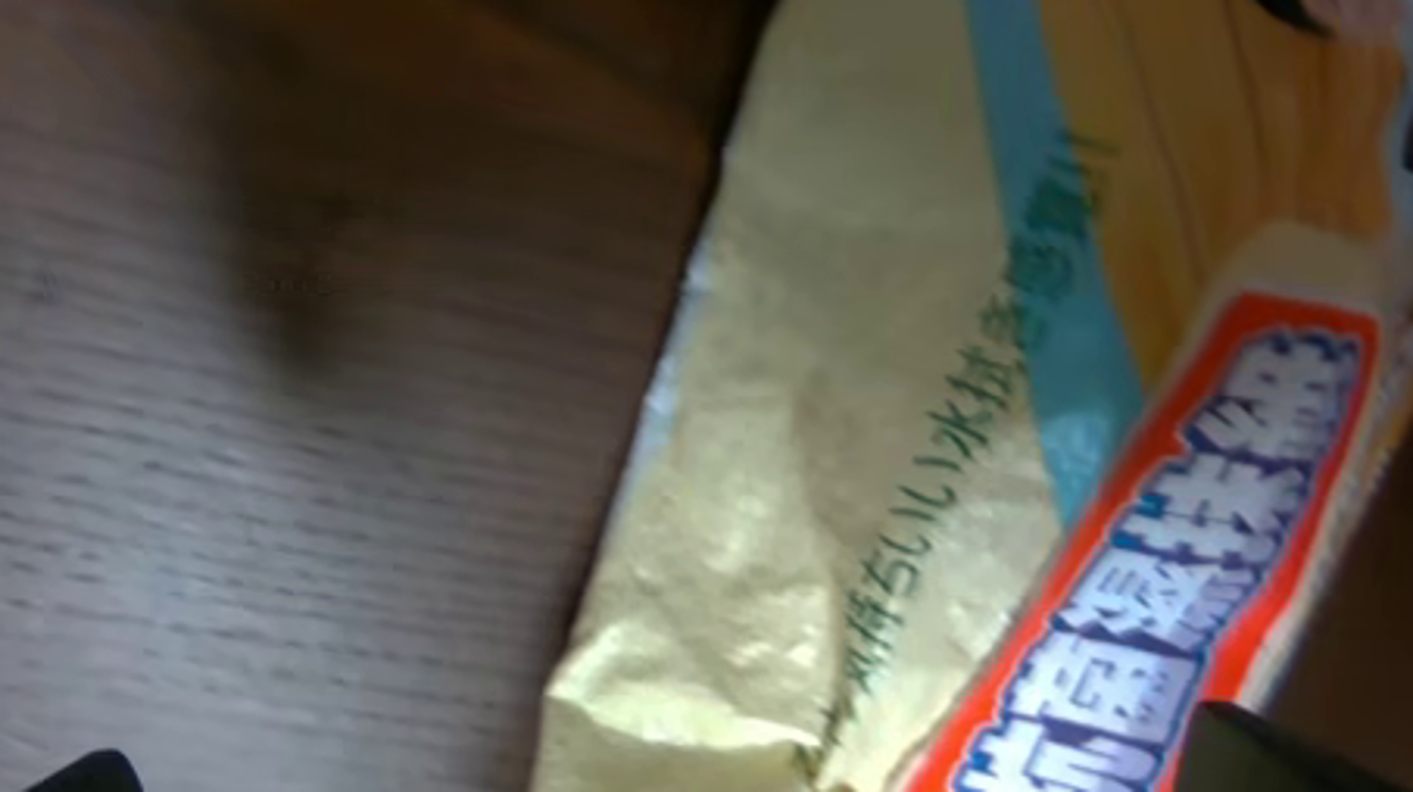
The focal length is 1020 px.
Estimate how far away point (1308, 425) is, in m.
0.113
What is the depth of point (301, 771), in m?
0.159
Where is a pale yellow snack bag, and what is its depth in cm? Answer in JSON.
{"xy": [1018, 459], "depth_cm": 11.3}
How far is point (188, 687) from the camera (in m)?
0.151
